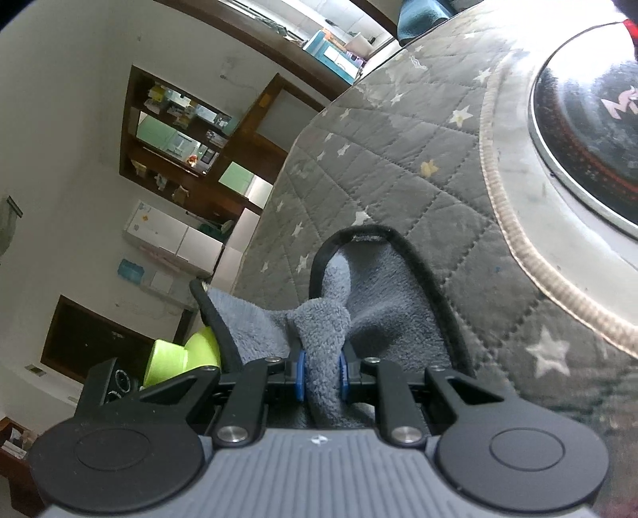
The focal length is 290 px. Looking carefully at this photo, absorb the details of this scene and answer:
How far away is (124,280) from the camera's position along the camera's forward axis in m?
3.56

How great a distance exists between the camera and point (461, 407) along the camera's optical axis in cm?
6.3

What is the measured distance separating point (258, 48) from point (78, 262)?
11.715ft

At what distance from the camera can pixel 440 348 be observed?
0.14 m

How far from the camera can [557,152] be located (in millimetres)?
127

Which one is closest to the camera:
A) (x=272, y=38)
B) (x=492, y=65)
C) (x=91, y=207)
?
(x=492, y=65)

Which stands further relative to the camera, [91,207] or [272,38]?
[91,207]

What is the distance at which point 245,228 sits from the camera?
338.2 cm

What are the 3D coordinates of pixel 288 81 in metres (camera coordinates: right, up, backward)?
(-0.242, 1.550, -1.999)

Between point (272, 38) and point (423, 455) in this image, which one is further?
point (272, 38)

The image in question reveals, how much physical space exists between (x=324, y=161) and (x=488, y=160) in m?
0.29

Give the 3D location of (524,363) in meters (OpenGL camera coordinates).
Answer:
(0.093, -0.039, -0.107)

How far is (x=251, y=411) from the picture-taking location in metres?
0.06

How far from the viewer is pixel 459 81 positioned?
0.759 feet

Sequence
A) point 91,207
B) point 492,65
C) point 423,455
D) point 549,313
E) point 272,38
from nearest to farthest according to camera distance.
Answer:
point 423,455 → point 549,313 → point 492,65 → point 272,38 → point 91,207

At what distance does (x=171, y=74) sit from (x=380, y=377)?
10.112ft

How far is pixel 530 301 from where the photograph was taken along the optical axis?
11.8cm

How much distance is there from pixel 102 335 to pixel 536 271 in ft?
15.14

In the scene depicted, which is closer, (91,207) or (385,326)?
(385,326)

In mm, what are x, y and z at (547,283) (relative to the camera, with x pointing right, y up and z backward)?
(110, -3, -113)

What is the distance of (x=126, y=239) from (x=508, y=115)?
4468 mm

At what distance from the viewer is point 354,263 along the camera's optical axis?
8.60 inches

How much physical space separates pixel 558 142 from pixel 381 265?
5.89 inches
